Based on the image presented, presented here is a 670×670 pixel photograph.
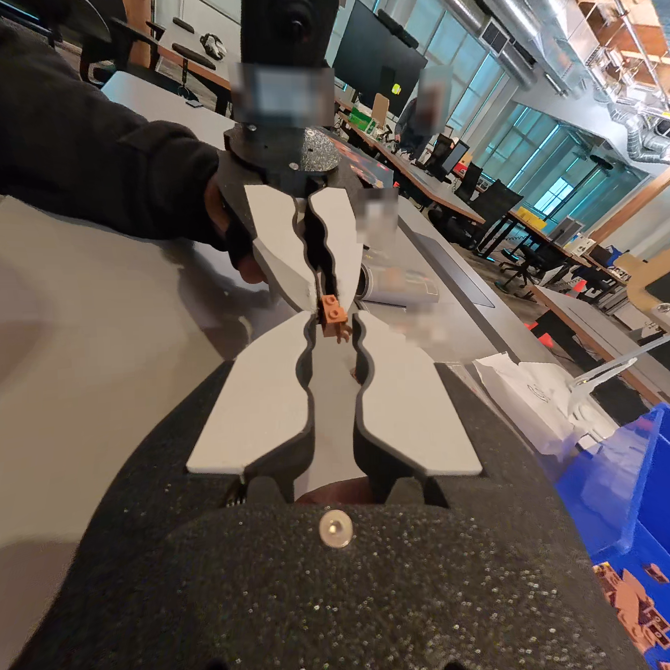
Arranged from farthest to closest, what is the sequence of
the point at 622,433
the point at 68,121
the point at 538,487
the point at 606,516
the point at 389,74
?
the point at 389,74 > the point at 622,433 > the point at 68,121 > the point at 606,516 > the point at 538,487

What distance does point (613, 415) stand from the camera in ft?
4.64

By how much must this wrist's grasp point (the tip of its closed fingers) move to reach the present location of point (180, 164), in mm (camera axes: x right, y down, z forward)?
(-126, -129, 86)

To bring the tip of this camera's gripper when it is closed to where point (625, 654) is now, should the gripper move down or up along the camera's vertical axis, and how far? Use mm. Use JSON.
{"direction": "down", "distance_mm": 56}

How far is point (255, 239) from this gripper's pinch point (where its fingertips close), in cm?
6.0

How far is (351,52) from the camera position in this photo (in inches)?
172.81

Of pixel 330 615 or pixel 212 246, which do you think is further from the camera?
pixel 212 246

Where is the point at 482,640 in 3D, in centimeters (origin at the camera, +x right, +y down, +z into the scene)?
(2.0, 4.2, 3.9)

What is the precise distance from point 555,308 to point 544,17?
543.6cm

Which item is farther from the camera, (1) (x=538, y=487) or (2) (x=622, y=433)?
(2) (x=622, y=433)

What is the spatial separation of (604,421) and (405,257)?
1.325 feet

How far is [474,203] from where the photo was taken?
3.12 meters

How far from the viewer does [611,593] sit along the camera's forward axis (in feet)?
0.70

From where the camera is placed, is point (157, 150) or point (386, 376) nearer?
point (386, 376)

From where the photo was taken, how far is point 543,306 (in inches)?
170.09

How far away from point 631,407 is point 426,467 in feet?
6.32

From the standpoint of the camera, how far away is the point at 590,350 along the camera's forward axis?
4.828ft

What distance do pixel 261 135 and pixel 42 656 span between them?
0.741 feet

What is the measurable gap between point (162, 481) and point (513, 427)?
36.4 cm

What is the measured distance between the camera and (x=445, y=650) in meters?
0.04

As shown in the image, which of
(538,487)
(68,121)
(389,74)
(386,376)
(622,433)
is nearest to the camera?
(538,487)

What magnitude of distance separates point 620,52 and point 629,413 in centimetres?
605.4

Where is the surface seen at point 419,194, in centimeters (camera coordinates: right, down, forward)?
(75.9, -125.5, 251.2)

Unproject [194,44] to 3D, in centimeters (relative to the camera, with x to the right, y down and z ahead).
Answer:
(-80.9, -167.8, 162.3)

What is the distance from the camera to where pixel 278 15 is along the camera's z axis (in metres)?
0.13

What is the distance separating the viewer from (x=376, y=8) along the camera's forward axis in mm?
4939

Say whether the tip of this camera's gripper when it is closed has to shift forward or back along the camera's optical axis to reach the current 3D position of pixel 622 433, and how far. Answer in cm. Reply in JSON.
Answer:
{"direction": "forward", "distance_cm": 13.9}
